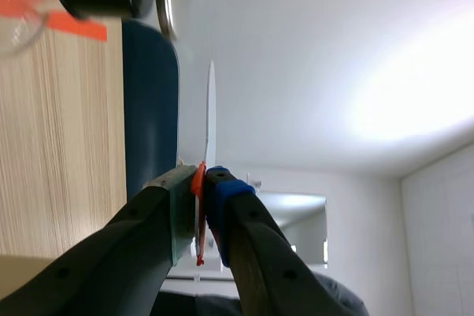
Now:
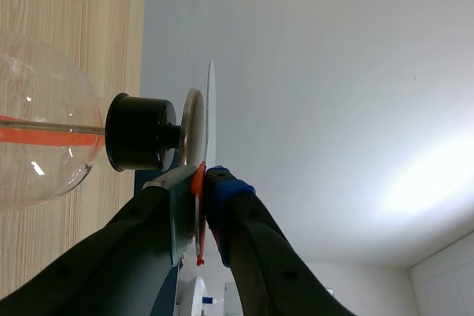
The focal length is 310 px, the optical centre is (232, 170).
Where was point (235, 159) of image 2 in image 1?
[234, 64]
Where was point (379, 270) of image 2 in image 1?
[372, 181]
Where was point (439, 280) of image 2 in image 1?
[427, 190]
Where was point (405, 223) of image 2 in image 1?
[404, 135]
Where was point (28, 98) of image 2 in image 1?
out of view
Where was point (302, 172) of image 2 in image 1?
[305, 79]
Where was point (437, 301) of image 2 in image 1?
[422, 209]
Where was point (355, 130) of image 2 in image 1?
[366, 31]
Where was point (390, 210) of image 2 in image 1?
[390, 122]
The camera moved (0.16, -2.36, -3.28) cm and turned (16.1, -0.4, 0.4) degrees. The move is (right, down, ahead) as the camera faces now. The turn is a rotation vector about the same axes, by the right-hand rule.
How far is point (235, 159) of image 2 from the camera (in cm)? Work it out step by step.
In image 1: (234, 64)
Lens distortion: small
With the camera's turn undone = (234, 64) rotated by (-16.1, 0.4, -0.4) degrees = (236, 155)
Disparity in y = 155 - 159 = -4 px, too small to triangulate
Estimated depth: about 161.1 cm
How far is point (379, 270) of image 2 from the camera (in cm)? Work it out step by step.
In image 1: (372, 181)
Lens distortion: small
With the camera's turn undone = (372, 181) rotated by (-16.1, 0.4, -0.4) degrees = (382, 271)
Disparity in x = 382 - 379 = 3 px, too small to triangulate
Estimated depth: about 274.1 cm
